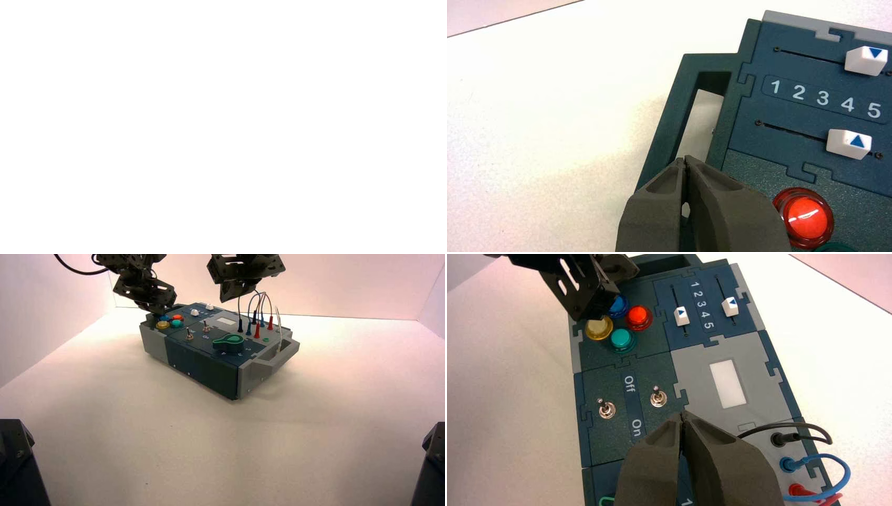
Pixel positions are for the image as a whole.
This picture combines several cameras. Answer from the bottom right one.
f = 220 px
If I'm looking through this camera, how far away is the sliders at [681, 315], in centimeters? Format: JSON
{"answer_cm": 24.3}
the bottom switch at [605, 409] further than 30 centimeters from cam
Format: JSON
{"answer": false}
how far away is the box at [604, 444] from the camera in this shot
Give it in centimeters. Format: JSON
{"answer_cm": 22.0}
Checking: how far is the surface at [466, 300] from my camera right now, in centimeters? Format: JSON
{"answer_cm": 40.8}
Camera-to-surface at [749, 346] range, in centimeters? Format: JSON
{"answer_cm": 24.4}
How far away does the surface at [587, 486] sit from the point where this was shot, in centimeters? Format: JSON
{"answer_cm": 20.8}
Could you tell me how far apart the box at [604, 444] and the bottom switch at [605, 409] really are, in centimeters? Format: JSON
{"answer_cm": 3.4}
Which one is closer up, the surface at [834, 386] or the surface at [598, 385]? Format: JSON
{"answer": "surface at [598, 385]"}
